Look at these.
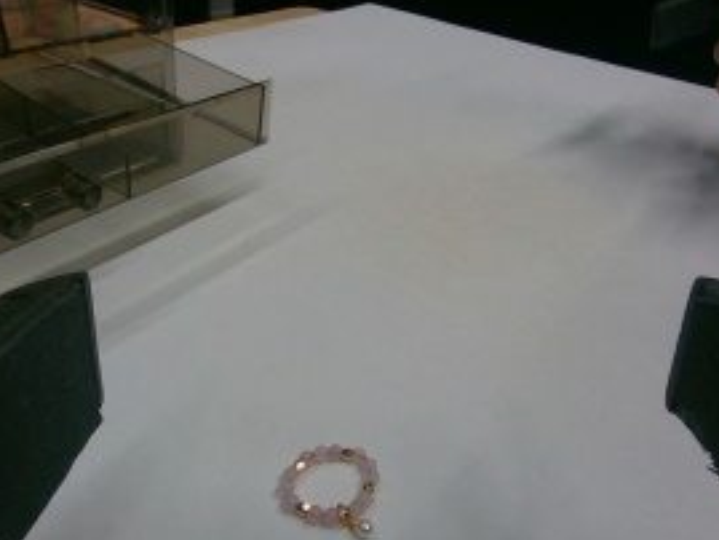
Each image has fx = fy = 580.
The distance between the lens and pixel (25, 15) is 0.220 metres.
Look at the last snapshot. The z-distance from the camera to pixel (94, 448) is 0.168 metres.
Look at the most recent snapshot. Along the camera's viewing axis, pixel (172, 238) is 0.256 metres out.
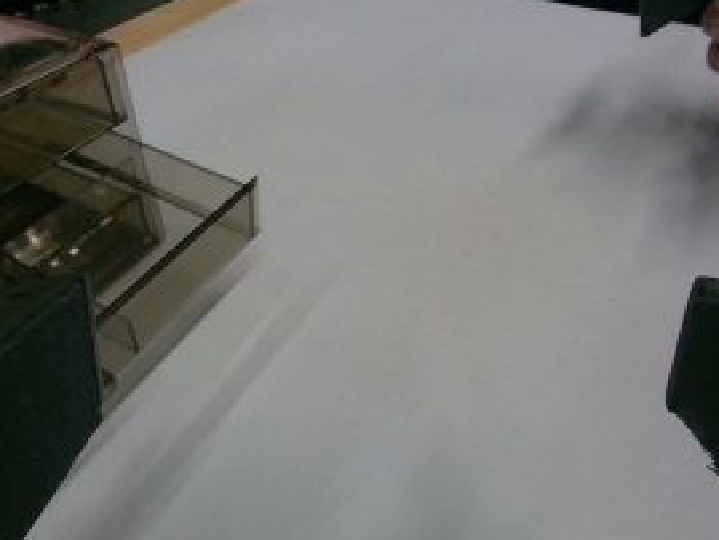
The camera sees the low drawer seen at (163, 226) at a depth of 0.299 metres.
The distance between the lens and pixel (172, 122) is 0.386 metres.
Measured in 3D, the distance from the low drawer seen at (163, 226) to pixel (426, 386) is 0.159 metres.
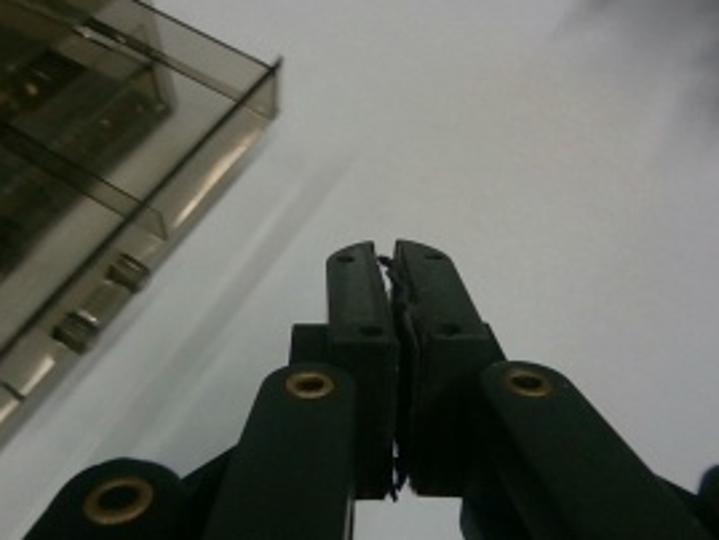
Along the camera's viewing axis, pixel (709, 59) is 0.346 metres out.
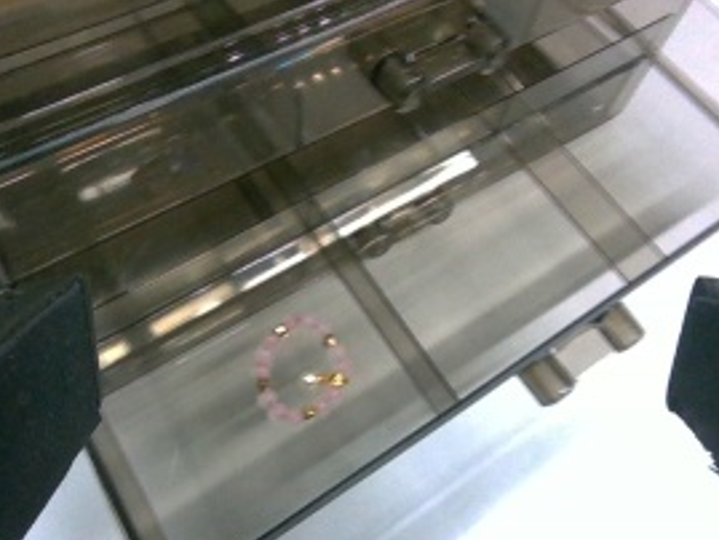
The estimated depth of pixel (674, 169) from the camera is 0.240 metres.
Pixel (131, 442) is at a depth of 0.173 metres.
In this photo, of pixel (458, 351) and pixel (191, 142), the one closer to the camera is pixel (191, 142).
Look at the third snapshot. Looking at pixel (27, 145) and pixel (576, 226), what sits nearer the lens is pixel (27, 145).
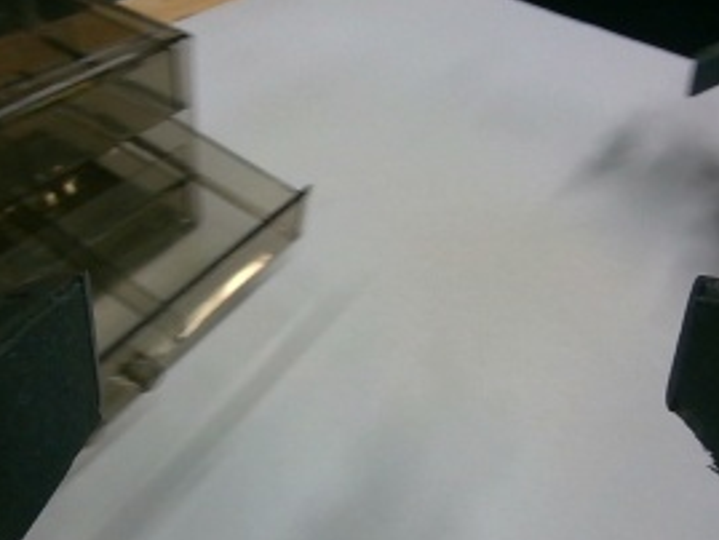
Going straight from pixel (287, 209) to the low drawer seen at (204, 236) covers 0.085 metres.
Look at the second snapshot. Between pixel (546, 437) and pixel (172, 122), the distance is 0.303 metres.
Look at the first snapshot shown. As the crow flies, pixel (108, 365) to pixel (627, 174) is 0.324 metres.
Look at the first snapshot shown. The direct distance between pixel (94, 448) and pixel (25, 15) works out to 0.170 metres.
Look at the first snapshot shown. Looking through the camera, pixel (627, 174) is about 0.373 metres away.
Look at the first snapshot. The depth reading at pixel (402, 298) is 0.244 metres.
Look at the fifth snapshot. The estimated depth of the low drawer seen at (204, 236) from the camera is 0.298 metres.
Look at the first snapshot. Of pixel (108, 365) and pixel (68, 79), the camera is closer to pixel (108, 365).
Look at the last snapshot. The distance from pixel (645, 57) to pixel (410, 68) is 0.231 metres.
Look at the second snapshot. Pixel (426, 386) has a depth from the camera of 0.242 metres.
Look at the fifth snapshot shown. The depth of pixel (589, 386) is 0.274 metres.
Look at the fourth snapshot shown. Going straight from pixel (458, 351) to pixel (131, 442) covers 0.108 metres.
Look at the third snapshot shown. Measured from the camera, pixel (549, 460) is 0.061 metres away.
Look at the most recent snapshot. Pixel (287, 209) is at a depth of 0.231 metres.
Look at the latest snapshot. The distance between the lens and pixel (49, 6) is 0.247 metres.
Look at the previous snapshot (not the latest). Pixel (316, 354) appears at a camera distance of 0.190 metres.
